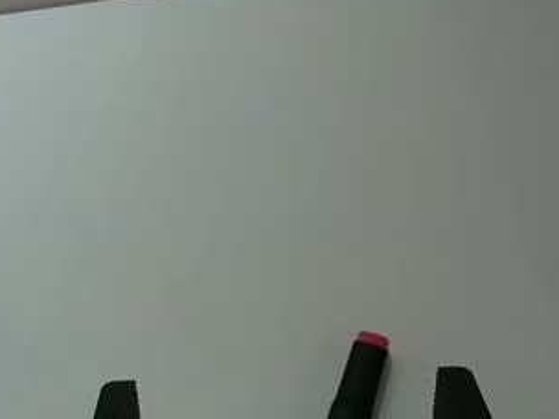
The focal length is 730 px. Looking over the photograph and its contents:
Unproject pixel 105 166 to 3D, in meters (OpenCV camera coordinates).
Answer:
(-0.083, -0.021, 0.345)

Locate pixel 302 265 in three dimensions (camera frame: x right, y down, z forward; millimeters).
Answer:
(10, 24, 309)

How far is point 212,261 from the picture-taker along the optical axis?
31.2cm

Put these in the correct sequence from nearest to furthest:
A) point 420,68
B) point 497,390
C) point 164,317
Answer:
point 497,390 < point 164,317 < point 420,68

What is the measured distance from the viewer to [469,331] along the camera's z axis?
287mm

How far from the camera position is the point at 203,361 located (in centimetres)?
28.7

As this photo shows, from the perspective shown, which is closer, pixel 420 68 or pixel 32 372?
pixel 32 372

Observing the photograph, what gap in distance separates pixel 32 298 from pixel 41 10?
19.3cm

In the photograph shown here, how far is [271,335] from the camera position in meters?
0.291

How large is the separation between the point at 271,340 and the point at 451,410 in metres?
0.138

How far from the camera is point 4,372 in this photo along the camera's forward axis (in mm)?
288

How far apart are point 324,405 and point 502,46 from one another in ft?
0.695

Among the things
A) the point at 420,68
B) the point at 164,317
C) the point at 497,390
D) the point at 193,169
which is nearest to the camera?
the point at 497,390

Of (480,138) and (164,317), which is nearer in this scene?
(164,317)

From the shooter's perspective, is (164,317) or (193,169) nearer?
(164,317)

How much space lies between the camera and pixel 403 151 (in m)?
0.340

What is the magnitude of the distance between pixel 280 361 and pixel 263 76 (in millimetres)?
156

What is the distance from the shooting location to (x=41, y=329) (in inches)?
11.72

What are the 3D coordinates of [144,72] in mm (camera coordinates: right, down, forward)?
(-71, -72, 379)

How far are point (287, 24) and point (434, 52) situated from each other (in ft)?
0.266

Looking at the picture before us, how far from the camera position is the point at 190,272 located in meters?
0.309

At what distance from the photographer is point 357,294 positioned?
299 mm
